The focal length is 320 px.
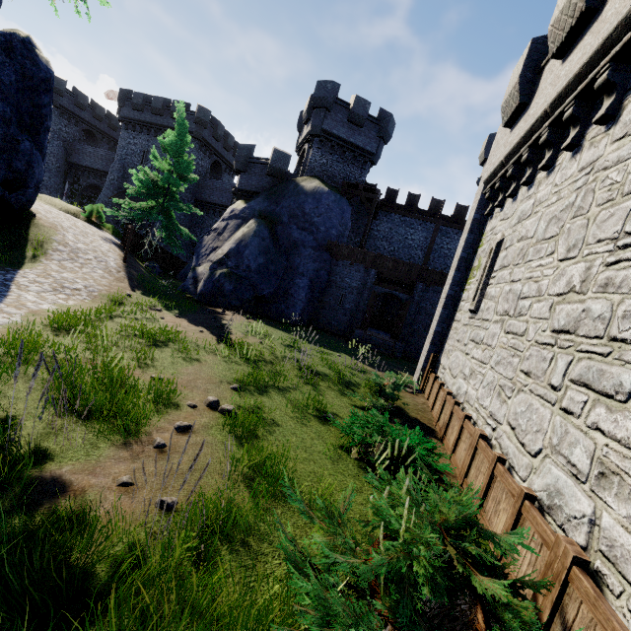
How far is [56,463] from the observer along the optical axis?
3820 mm

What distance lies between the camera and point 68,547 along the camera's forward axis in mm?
2887

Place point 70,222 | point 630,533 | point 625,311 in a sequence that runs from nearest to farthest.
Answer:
1. point 630,533
2. point 625,311
3. point 70,222

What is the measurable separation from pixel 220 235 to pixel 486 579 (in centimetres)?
2217

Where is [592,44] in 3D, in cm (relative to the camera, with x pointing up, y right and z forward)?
(516, 527, 602)

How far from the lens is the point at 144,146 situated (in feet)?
118

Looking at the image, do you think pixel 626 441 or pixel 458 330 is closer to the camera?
pixel 626 441

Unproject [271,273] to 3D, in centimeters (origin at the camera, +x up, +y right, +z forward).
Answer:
(259, -271, 1947)

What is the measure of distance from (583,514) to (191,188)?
39.8 metres

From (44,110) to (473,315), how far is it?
63.2 ft

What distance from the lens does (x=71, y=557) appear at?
9.31ft

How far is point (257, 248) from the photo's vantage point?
64.3ft

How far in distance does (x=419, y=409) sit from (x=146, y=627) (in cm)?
901

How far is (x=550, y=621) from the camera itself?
10.5 feet

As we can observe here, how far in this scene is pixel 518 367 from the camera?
19.5ft

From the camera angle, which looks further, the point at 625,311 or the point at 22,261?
the point at 22,261

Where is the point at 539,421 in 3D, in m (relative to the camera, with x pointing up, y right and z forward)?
(-1.60, 3.39, 4.77)

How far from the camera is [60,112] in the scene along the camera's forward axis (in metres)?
39.1

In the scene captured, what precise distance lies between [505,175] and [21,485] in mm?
12882

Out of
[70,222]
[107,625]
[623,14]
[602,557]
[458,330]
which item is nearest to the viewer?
[107,625]

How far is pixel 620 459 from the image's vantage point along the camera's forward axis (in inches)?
128

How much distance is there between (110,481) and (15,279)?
11.2m

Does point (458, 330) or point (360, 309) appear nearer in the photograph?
point (458, 330)
